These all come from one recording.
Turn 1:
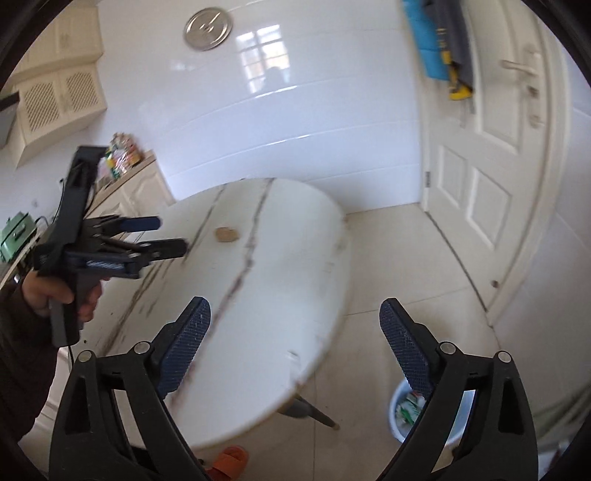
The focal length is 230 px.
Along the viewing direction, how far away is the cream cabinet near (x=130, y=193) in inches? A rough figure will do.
43
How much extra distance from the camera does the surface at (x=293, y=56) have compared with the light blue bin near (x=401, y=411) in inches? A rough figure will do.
16
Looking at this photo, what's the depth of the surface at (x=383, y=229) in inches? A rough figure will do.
54
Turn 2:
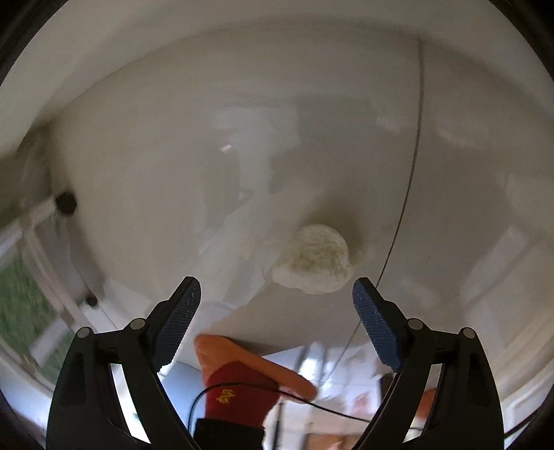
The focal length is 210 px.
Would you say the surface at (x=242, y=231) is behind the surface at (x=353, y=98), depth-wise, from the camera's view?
Yes.
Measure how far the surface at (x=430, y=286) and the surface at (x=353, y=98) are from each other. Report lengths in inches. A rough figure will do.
8
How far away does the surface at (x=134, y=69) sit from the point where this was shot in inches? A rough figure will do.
5
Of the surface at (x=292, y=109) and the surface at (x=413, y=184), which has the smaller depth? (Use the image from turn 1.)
surface at (x=292, y=109)
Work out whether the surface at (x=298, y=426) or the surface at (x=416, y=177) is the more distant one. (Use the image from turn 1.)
surface at (x=416, y=177)
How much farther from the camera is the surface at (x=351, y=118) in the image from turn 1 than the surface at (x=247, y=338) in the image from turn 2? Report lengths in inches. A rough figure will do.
33
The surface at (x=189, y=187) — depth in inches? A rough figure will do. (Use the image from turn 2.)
7
